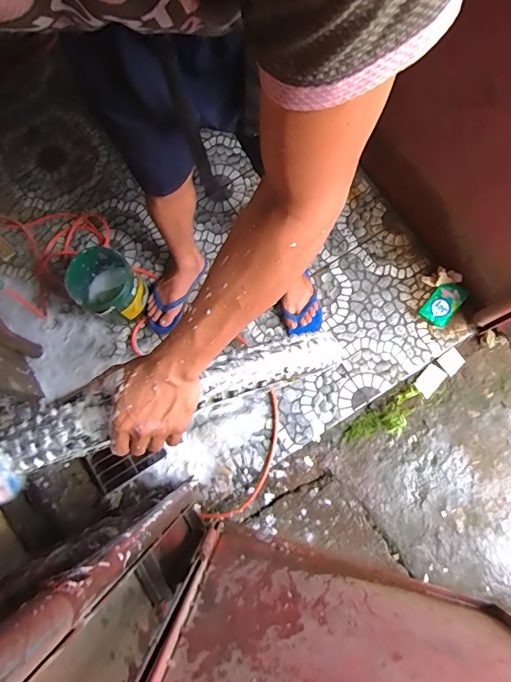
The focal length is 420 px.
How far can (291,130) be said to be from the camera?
262mm

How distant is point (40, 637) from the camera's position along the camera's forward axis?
0.351m

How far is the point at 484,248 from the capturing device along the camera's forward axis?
102.1 cm

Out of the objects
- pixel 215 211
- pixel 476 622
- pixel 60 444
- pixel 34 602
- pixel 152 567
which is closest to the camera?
pixel 34 602

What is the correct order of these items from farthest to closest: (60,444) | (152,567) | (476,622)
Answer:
(476,622)
(152,567)
(60,444)

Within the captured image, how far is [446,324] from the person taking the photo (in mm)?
1176

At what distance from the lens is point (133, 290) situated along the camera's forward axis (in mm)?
1092

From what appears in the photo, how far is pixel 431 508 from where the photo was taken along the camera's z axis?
113.0 cm

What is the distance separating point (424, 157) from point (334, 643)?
3.342 ft

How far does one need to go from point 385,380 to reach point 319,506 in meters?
0.391

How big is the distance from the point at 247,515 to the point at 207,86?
0.994 meters

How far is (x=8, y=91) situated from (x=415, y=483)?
177.9cm

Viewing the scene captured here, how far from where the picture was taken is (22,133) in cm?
136.2

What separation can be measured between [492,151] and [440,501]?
0.872m

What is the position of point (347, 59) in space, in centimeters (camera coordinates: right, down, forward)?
(4.8, -14.5, 21.5)

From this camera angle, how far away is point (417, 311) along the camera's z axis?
3.919 feet

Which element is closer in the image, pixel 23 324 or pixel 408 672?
pixel 408 672

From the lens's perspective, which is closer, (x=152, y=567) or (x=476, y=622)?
(x=152, y=567)

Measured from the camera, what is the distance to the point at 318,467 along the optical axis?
45.52 inches

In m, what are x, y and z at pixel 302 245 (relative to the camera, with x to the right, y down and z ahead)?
(0.041, -0.082, 0.358)

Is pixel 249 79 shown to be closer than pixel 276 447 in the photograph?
Yes

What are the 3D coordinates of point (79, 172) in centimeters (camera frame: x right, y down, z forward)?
(-55.0, -52.4, 129.5)

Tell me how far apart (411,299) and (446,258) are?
15.2 cm
